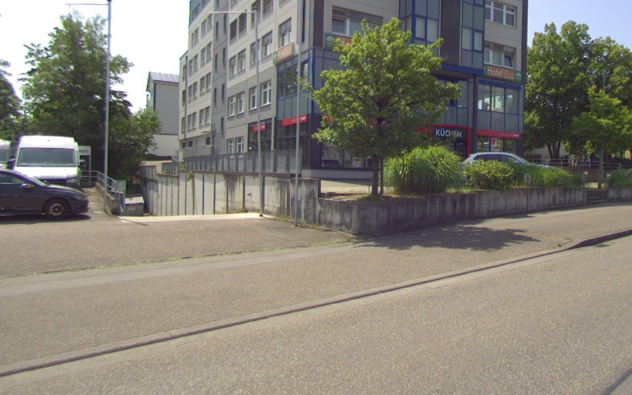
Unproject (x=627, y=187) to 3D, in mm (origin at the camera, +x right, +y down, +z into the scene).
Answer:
(15990, -441, 23250)

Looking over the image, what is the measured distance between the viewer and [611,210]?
15967 millimetres

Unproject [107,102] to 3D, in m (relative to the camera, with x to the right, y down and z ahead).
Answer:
(-21.86, -9.72, 51.94)

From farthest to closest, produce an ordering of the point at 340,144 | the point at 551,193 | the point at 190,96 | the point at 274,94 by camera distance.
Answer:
the point at 190,96 > the point at 274,94 > the point at 551,193 > the point at 340,144

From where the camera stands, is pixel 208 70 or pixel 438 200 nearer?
pixel 438 200

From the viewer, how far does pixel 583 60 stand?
2320 inches

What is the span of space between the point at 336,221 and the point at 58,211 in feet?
28.1

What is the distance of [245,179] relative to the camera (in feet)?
64.8

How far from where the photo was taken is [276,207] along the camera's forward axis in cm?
1663

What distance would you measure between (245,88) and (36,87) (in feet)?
67.4

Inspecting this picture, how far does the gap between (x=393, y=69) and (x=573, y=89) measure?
5969cm

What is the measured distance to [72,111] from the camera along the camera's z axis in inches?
1921

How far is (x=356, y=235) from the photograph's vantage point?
11.6 metres

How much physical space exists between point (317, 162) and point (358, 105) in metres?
16.5

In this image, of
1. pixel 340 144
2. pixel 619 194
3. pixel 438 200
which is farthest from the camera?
pixel 619 194

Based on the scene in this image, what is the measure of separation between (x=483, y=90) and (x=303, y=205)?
28190 millimetres

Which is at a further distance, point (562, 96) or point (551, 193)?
point (562, 96)

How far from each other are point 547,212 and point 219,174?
14.7 metres

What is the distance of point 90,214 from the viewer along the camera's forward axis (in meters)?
16.4

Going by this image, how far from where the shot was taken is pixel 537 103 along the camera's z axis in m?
64.4

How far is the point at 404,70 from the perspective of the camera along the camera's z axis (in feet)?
38.4

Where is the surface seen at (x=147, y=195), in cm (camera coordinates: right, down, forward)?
(-1577, -27, 4666)

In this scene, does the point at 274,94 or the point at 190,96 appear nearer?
the point at 274,94
